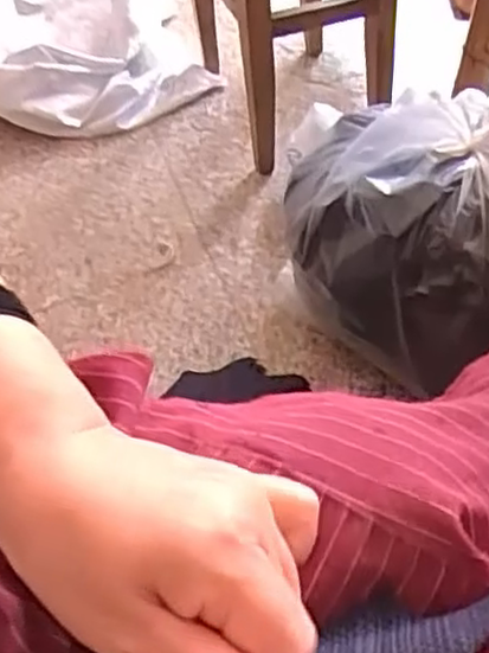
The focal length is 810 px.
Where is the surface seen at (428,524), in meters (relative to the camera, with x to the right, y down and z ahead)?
(0.077, 0.082, 0.344)

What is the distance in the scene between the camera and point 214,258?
1071 millimetres

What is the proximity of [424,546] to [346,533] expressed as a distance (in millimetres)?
33

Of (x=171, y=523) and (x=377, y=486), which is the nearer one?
(x=171, y=523)

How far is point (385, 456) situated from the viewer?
0.37 metres

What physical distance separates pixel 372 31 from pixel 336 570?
0.86 m

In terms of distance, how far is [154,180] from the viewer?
46.69 inches

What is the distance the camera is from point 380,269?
0.79m

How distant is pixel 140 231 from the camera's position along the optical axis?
111.4cm

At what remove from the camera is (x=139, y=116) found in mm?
1216

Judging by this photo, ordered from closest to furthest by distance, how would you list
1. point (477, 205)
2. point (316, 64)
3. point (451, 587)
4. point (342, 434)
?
point (451, 587)
point (342, 434)
point (477, 205)
point (316, 64)

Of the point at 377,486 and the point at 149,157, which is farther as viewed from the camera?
the point at 149,157

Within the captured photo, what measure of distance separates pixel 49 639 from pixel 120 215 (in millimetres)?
837

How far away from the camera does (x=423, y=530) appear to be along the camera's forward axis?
0.34 meters

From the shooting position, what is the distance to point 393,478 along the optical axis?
35.7 cm

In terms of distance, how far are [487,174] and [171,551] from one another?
60.3 centimetres

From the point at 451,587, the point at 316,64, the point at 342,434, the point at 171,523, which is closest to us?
the point at 171,523

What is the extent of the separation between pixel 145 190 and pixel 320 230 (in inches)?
15.68

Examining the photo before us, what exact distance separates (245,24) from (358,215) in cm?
39.5

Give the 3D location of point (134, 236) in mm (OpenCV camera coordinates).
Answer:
(-150, -125, 1114)

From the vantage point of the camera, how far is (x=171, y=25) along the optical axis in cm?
138.1

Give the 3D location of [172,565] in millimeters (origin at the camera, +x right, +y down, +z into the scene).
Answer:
(-23, 76, 271)
